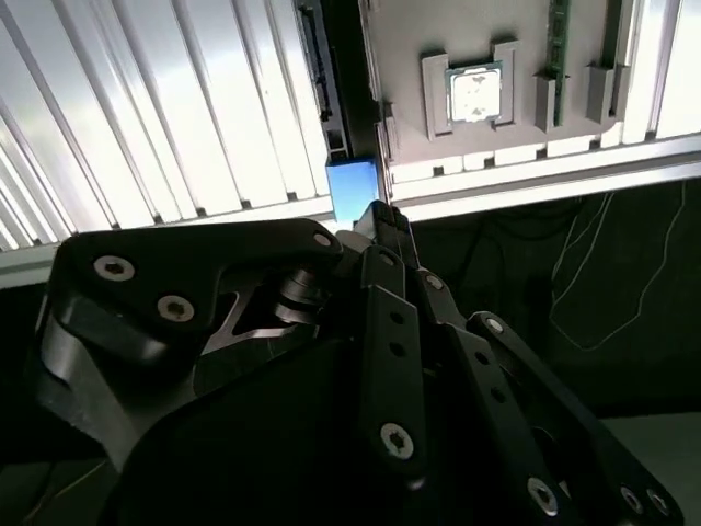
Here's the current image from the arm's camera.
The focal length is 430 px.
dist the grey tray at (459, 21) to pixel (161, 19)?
about 201 mm
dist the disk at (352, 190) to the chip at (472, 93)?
about 161 mm
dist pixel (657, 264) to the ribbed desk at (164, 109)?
about 1524 mm
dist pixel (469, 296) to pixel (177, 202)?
about 1189 mm
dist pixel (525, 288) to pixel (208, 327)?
about 1454 mm
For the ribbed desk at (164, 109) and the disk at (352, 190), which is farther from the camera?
the ribbed desk
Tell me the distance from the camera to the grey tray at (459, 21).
about 282 mm
